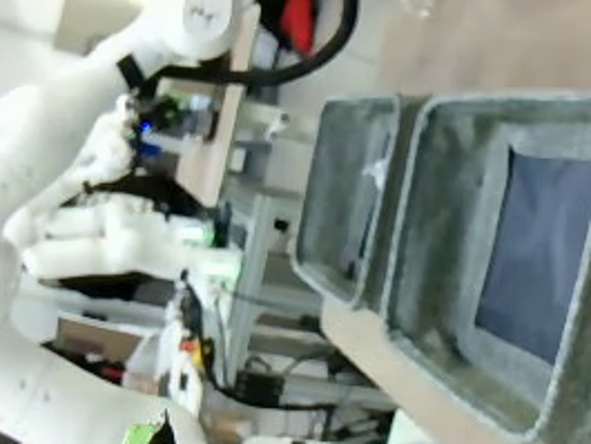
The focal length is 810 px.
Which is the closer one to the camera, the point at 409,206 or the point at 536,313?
the point at 536,313

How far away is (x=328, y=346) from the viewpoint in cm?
280.8

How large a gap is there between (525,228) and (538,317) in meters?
0.080

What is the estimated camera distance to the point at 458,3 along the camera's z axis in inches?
34.98

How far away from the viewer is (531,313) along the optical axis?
2.035 feet

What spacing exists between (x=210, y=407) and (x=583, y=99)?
2.274 m

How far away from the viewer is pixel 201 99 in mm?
2837

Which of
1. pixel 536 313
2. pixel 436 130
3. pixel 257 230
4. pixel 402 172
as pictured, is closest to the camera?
pixel 536 313

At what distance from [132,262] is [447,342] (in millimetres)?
2150

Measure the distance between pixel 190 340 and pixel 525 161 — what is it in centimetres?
220.2

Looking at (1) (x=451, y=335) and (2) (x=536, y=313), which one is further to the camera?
(1) (x=451, y=335)

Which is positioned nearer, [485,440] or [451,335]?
[485,440]

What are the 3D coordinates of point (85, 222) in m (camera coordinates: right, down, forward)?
(-0.732, 0.001, 2.797)

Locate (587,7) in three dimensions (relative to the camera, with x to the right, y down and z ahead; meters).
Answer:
(0.237, -0.177, 0.626)

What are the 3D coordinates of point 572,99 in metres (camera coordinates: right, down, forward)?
(0.172, -0.077, 0.487)

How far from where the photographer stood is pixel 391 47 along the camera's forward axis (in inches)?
42.70

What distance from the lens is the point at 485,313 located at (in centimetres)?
68.9

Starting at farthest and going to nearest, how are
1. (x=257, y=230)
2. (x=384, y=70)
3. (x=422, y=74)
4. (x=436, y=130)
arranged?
(x=257, y=230)
(x=384, y=70)
(x=422, y=74)
(x=436, y=130)

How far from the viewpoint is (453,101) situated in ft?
2.179

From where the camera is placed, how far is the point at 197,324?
2.816 m

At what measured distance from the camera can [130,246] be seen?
2732 mm

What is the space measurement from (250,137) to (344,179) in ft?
5.418

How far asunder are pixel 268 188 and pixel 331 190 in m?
1.695
